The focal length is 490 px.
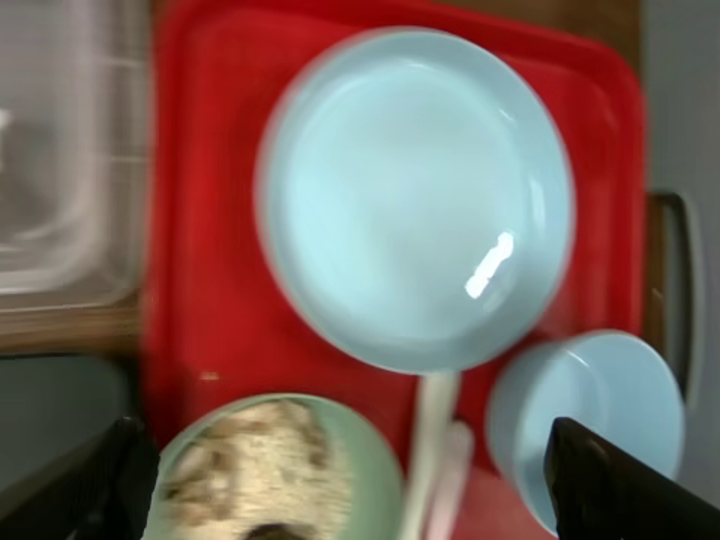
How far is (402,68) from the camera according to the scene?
0.27 m

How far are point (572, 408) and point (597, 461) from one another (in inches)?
10.54

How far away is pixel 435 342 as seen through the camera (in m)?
0.28

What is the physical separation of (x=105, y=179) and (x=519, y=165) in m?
0.23

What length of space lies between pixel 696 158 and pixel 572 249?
3.68 inches

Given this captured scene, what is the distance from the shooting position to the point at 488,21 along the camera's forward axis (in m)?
0.28

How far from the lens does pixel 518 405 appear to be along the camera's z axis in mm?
269

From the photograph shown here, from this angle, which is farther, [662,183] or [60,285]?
[662,183]

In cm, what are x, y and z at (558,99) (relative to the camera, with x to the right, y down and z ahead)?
(12.7, -10.9, 31.3)

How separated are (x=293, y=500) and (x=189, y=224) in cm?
15.0

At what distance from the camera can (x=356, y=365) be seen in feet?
0.89

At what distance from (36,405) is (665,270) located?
39.2 centimetres

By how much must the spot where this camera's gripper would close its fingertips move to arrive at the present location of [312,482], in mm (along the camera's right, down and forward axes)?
(-22, 77, 158)

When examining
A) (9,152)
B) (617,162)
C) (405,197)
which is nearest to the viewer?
(9,152)

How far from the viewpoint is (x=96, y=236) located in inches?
8.86

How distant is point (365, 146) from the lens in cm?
26.9

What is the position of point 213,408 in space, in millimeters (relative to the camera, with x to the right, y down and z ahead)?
(-75, 71, 247)

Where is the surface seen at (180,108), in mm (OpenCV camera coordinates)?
(-89, -80, 239)

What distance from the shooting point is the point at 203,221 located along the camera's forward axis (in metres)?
0.24

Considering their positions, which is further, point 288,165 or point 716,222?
point 716,222

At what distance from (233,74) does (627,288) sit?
0.28 metres

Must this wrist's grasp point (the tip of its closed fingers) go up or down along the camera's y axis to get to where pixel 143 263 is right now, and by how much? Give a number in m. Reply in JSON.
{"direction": "up", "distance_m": 0.037}

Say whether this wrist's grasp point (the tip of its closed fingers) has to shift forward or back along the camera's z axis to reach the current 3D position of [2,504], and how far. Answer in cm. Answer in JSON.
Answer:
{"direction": "back", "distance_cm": 3.4}

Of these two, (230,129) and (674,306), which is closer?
(230,129)

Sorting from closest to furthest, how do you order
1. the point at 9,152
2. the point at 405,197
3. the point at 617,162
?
the point at 9,152 → the point at 405,197 → the point at 617,162

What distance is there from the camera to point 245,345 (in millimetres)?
252

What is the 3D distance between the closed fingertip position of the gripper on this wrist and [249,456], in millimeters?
166
